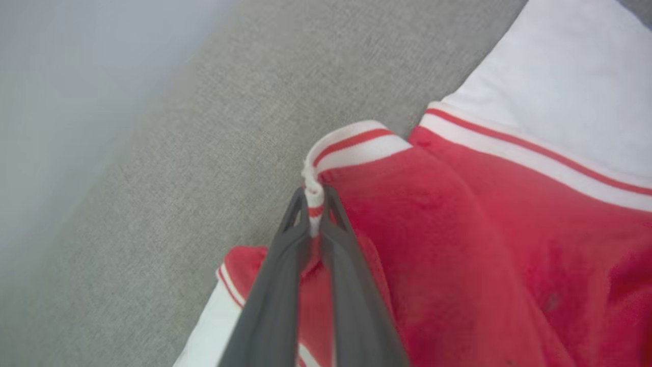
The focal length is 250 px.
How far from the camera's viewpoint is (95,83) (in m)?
0.28

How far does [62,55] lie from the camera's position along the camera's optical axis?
0.24 metres

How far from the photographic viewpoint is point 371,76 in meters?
0.15

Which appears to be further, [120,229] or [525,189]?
[120,229]

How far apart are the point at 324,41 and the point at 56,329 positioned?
0.917ft

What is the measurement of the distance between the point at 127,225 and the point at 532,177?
0.24 m

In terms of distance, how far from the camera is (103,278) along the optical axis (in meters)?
0.16

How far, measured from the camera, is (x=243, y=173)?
6.18 inches

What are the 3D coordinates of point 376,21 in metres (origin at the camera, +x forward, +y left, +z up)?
(0.164, -0.035, 0.103)

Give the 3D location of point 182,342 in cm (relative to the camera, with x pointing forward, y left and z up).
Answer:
(14.1, 8.3, -9.8)

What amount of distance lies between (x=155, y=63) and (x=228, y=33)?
0.20m

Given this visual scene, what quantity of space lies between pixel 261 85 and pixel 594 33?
205mm

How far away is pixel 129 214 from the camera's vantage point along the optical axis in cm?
17.1

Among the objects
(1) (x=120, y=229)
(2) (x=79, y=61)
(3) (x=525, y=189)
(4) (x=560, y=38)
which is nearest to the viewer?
(3) (x=525, y=189)

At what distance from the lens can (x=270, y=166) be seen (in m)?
0.15

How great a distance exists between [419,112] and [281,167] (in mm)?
88

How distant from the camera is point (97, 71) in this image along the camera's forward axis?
0.28 metres

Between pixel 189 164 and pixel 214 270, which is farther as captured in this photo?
pixel 189 164

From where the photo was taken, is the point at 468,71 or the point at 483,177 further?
the point at 468,71

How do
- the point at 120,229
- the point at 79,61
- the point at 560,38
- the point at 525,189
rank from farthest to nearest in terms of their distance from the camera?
the point at 79,61
the point at 120,229
the point at 560,38
the point at 525,189

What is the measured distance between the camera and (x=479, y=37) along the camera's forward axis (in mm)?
148

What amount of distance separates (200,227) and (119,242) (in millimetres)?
67

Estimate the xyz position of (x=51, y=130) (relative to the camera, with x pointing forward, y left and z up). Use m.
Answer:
(0.271, 0.316, 0.051)
